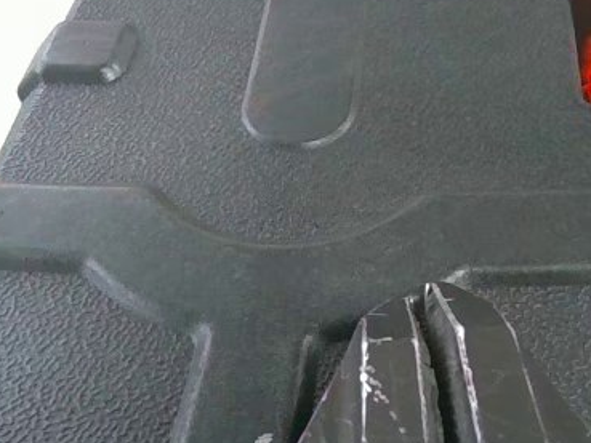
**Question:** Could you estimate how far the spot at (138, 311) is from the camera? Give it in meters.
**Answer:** 0.104 m

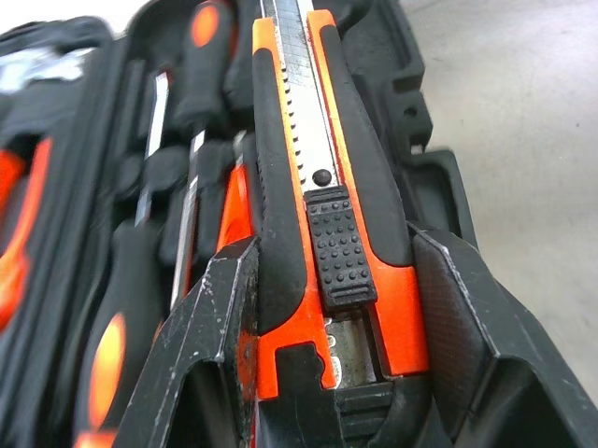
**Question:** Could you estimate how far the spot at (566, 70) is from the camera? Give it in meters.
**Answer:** 0.151 m

